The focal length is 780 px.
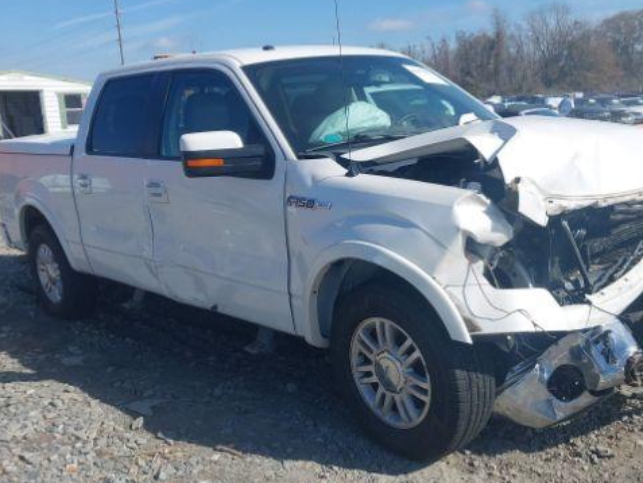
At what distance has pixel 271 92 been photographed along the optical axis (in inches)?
178

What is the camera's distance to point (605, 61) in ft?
187

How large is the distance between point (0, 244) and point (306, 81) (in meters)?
7.34

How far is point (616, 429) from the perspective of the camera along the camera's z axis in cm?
401

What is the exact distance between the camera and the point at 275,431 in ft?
13.9

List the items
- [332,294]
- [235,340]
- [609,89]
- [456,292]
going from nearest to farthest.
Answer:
[456,292] < [332,294] < [235,340] < [609,89]

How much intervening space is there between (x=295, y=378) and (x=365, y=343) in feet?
4.12

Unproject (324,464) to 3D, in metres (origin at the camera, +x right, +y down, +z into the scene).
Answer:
(0.01, 1.10, 3.84)

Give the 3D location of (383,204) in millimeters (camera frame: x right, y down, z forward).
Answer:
(288, -171, 3623)

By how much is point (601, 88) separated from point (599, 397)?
183ft

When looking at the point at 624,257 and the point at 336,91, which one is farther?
the point at 336,91

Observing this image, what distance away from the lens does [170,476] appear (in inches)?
150

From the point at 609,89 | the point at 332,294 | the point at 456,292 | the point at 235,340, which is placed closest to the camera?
the point at 456,292

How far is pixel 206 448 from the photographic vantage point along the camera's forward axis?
4.09m

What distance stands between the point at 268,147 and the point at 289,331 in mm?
1008

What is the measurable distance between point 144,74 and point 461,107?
218 centimetres

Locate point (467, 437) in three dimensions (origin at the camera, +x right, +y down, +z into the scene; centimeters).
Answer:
(67, 90, 356)

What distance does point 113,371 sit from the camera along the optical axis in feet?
17.7

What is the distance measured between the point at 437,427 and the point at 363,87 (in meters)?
2.25

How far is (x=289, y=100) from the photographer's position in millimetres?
4505

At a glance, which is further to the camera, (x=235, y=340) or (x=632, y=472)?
(x=235, y=340)

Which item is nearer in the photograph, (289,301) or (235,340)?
(289,301)

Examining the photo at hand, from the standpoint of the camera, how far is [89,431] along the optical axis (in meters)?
4.34
